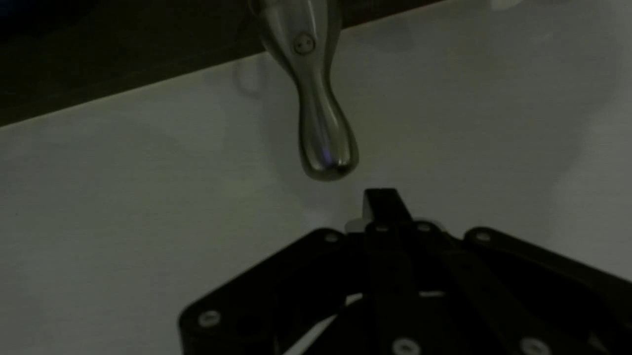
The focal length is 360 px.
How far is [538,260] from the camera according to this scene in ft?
0.352

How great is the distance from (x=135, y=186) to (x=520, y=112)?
1.107 ft

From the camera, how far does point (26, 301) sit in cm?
31.6

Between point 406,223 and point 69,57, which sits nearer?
point 406,223

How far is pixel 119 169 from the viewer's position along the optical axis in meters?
0.321

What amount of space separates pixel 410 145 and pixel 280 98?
0.119m

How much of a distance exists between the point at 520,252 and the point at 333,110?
3.94 inches

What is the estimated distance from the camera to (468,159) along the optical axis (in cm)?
30.6

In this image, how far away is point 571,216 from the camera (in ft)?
0.985

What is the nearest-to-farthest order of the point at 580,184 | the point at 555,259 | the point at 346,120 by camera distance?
the point at 555,259 → the point at 346,120 → the point at 580,184

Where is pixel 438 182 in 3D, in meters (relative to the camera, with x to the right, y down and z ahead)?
(0.102, 0.004, 0.307)

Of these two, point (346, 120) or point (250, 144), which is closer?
point (346, 120)

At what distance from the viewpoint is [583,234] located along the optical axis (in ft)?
0.982

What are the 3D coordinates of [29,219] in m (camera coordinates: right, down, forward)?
(-0.257, 0.037, 0.322)

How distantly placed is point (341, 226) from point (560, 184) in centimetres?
18.5

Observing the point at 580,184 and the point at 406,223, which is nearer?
the point at 406,223

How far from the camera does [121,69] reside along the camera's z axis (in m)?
0.312

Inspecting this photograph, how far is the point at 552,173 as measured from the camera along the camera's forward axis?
30.2cm

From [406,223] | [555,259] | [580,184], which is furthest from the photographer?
[580,184]

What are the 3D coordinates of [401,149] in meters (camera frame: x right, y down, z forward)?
(0.071, -0.024, 0.309)

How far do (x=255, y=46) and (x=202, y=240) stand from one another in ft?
0.572

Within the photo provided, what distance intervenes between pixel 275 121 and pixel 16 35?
23.9 centimetres

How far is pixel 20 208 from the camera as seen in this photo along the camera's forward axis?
0.323m
